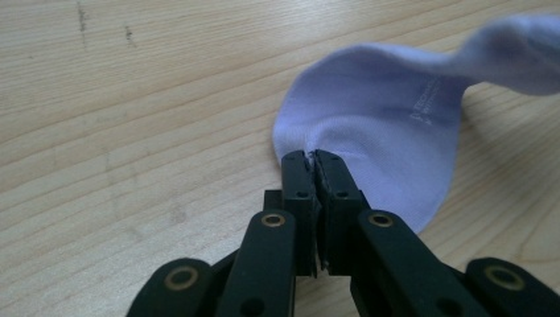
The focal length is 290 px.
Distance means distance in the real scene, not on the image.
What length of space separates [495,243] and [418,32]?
0.393ft

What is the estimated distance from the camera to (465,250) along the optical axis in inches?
4.47

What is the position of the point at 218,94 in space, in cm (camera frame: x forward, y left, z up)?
(13.6, 2.9, 3.1)

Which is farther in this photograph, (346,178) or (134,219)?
(134,219)

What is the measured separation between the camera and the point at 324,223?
7.9 cm

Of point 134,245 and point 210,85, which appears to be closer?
point 134,245

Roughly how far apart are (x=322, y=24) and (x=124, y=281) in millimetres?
156

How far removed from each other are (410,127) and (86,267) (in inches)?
5.27

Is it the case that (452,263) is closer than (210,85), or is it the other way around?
(452,263)

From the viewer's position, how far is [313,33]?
0.158 m

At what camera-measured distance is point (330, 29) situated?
0.161 m

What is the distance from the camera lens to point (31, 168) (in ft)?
0.372

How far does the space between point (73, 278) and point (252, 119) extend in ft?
0.295

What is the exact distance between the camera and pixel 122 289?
98 mm

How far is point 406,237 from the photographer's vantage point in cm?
6.4

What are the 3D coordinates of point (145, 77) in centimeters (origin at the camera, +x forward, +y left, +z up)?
(13.7, 6.4, 3.9)

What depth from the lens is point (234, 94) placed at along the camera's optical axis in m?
0.137

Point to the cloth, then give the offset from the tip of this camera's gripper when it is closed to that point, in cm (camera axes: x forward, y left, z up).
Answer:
(385, 126), offset (0.5, -3.4, 2.1)
